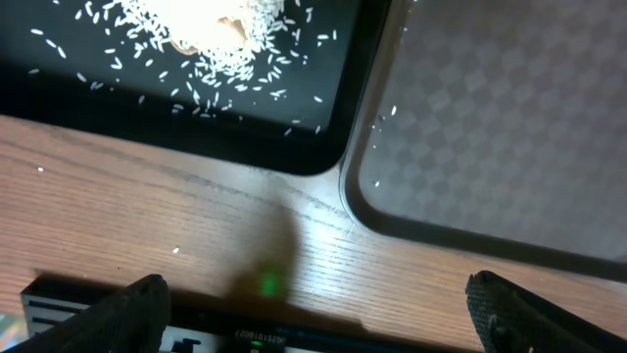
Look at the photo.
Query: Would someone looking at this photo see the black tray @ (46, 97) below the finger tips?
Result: No.
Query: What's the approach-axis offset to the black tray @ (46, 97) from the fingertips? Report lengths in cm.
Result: Approximately 13.7 cm.
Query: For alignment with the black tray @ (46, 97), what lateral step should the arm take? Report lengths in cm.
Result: About 17.6 cm to the left.
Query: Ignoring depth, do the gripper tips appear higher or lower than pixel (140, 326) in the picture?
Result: In the picture, the gripper tips appear higher than pixel (140, 326).
